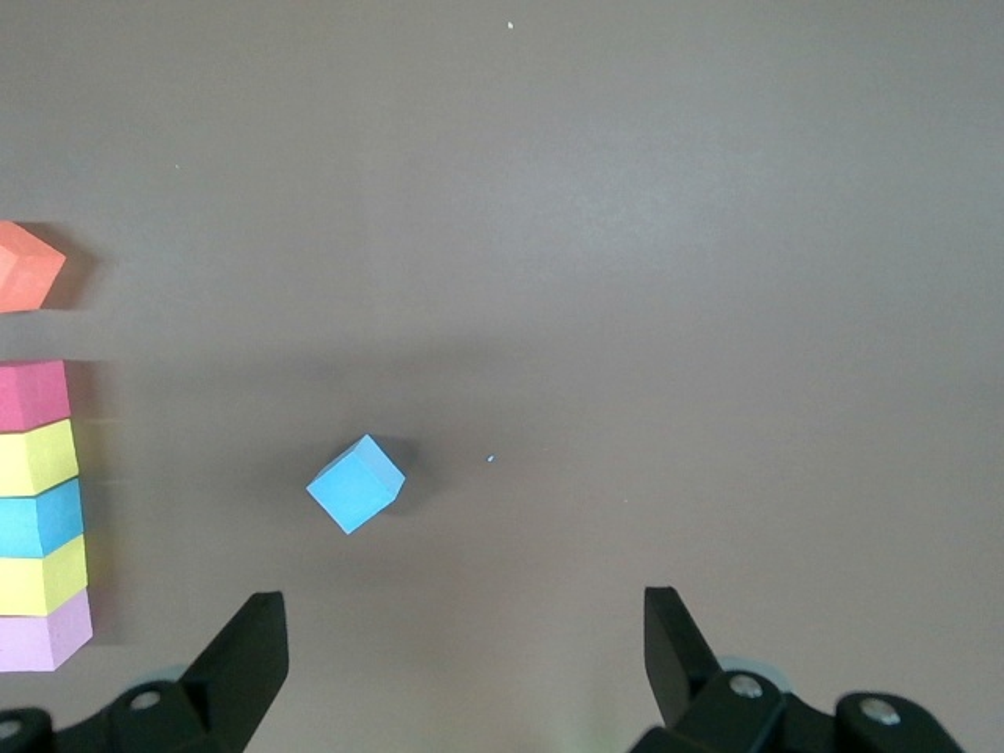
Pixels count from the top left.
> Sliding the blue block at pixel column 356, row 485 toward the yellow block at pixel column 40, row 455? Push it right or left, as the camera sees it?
left
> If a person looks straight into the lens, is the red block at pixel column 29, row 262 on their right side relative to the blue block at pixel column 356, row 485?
yes
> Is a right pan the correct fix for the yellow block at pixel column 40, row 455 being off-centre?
no
